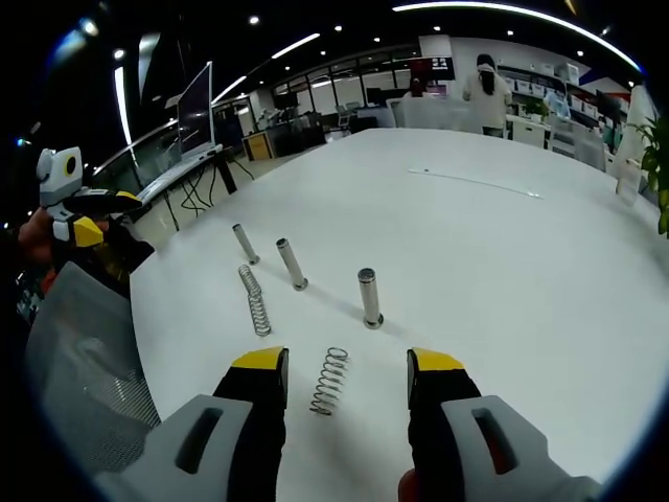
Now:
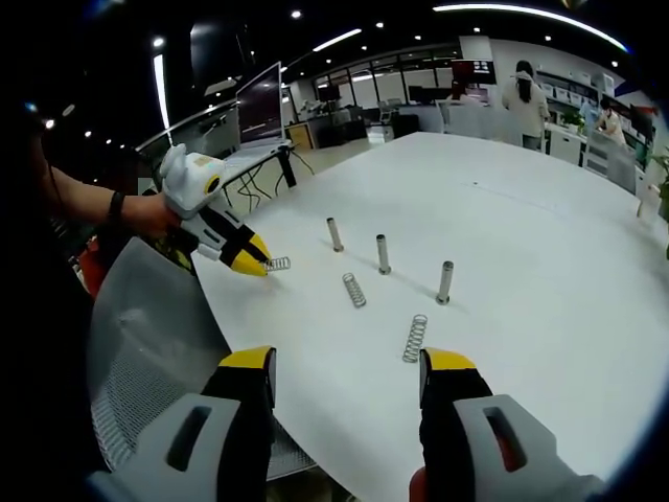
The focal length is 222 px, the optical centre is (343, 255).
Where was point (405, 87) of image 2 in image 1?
[363, 90]
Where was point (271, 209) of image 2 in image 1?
[205, 219]
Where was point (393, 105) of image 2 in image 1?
[352, 108]
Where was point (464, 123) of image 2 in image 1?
[421, 119]
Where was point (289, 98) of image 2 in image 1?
[248, 108]
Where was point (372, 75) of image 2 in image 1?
[331, 81]
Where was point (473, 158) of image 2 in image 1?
[426, 147]
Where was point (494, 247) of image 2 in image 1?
[452, 241]
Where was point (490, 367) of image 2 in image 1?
hidden
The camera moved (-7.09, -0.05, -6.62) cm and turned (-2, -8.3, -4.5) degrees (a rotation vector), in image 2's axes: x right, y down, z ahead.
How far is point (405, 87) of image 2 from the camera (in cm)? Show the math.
In image 1: (363, 90)
Lens distortion: too large to triangulate
Estimated depth ≈ 446.8 cm
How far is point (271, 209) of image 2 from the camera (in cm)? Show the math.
In image 1: (205, 219)
Lens distortion: too large to triangulate
Estimated depth ≈ 56.8 cm
